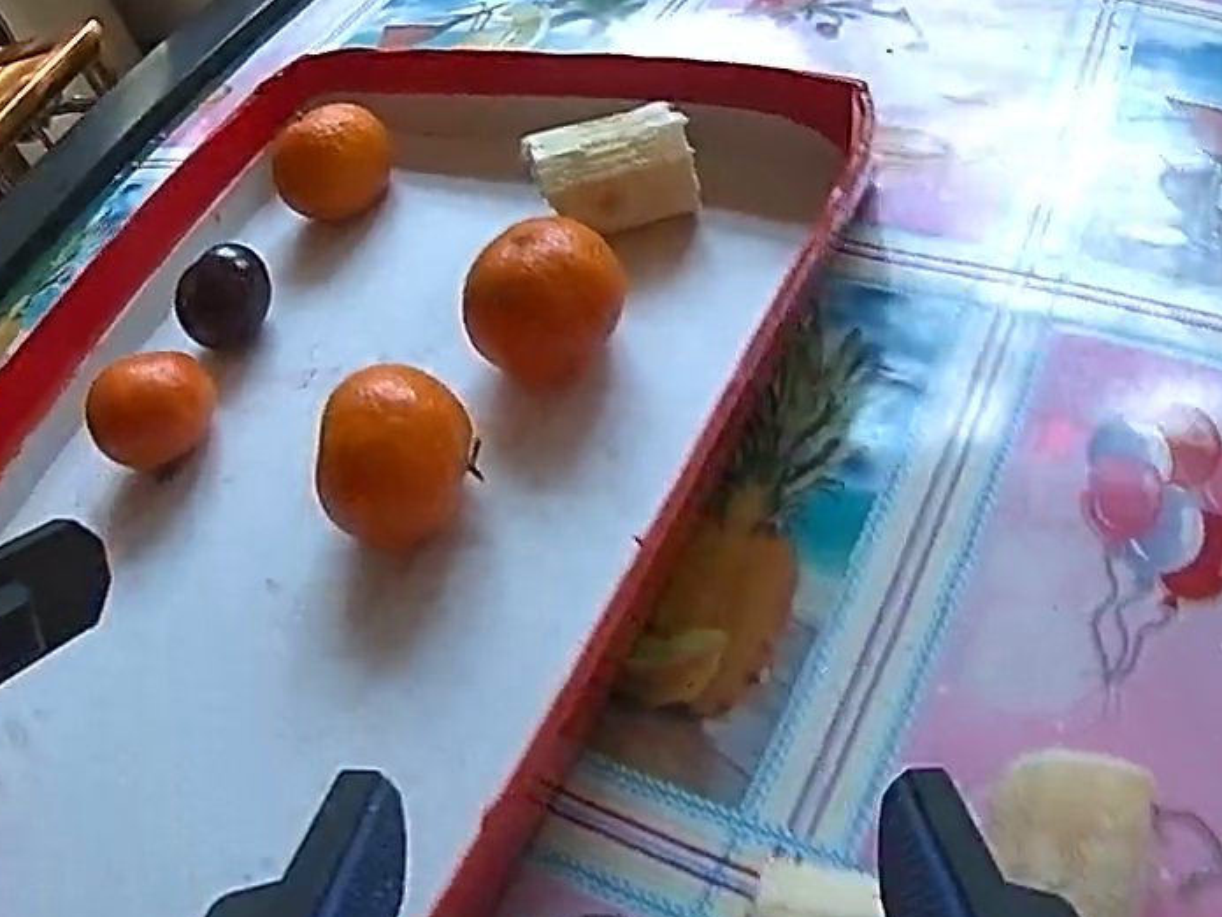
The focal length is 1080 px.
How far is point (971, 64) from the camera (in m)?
0.29
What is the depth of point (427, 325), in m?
0.27
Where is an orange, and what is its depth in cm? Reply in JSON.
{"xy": [545, 290], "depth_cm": 22.3}
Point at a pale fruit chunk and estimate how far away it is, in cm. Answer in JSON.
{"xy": [624, 173], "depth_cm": 24.9}
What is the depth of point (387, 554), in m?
0.23
